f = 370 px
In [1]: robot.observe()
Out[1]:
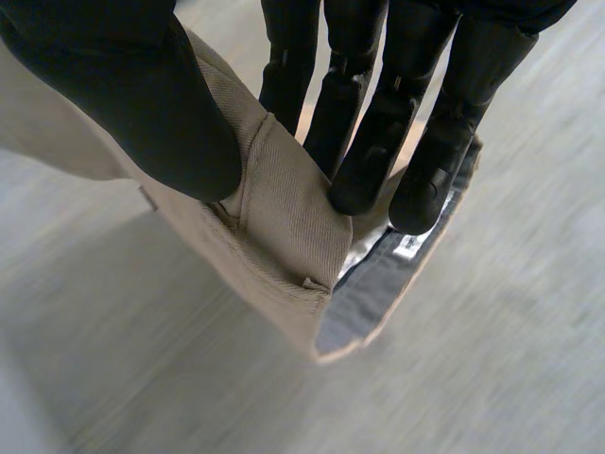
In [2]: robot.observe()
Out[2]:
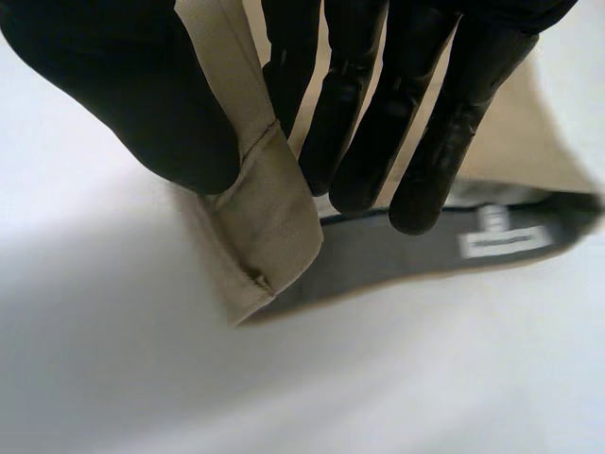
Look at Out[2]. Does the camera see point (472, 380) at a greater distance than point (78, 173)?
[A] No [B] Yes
[B]
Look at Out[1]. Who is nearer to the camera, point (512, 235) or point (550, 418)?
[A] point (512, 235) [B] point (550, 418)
[B]
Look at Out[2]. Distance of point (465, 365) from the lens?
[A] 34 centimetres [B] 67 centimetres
[A]
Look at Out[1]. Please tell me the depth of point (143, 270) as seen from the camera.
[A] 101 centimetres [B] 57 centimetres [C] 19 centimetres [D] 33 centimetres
[B]
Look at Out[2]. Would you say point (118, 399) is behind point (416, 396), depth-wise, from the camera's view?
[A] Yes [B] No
[B]
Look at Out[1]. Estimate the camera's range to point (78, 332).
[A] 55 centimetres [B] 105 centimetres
[A]
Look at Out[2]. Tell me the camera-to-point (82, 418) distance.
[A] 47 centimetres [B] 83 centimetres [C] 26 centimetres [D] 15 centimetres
[C]
